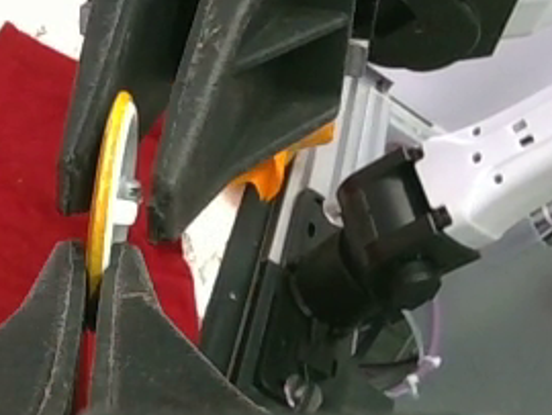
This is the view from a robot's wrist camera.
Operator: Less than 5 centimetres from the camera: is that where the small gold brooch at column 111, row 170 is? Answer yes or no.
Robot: no
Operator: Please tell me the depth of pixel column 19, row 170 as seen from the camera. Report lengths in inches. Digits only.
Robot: 20.3
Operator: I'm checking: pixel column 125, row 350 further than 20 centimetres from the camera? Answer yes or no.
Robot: no
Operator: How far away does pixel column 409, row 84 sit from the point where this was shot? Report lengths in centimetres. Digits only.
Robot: 85.7
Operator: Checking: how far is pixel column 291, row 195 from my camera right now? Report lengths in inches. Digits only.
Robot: 26.3
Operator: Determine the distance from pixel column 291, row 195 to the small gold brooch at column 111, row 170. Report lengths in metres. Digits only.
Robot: 0.539
